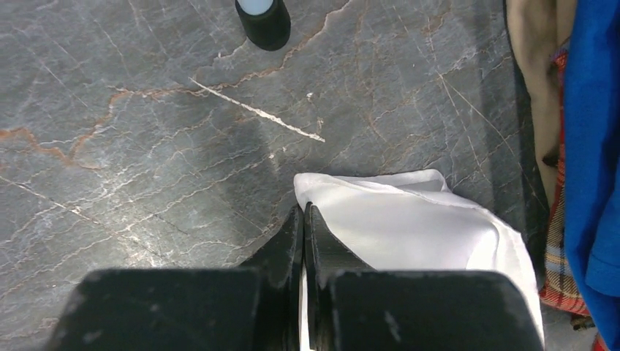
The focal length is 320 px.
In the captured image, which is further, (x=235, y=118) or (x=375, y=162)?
(x=375, y=162)

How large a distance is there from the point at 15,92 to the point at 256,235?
116 mm

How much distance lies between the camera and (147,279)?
3.4 centimetres

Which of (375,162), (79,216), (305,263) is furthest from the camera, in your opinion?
(375,162)

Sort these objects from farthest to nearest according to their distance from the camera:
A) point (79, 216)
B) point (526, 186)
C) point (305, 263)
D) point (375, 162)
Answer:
1. point (526, 186)
2. point (375, 162)
3. point (79, 216)
4. point (305, 263)

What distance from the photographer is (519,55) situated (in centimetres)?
17.5

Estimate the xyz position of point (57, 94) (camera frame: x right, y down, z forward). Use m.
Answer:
(-0.103, -0.033, 0.128)

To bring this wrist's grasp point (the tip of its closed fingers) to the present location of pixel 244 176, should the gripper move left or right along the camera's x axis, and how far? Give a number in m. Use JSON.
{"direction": "left", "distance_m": 0.030}

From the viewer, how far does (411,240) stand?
0.170m

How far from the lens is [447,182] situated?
186 mm

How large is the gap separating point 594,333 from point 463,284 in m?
0.314

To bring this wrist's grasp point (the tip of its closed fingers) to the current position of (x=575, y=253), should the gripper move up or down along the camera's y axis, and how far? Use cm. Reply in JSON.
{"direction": "down", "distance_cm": 2.3}

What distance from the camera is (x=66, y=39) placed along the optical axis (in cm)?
12.5

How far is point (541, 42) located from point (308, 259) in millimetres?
181

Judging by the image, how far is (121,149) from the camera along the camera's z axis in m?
0.138

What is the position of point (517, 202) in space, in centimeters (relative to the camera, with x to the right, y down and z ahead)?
(13.5, 1.7, 20.3)

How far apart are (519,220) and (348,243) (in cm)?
12.4

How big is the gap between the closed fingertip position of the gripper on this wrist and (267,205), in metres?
0.022

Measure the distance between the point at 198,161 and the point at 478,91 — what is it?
0.158 m

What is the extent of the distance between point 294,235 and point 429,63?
0.124 metres

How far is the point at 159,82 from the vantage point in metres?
0.137

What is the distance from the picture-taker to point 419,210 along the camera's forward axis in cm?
17.1

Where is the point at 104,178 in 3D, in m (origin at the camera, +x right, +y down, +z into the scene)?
(-0.090, 0.001, 0.138)

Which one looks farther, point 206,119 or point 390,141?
point 390,141

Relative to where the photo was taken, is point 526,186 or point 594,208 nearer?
point 594,208

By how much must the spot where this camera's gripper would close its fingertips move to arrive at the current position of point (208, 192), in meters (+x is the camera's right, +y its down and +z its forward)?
(-0.046, -0.009, 0.001)

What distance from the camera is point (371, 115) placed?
16.6 cm
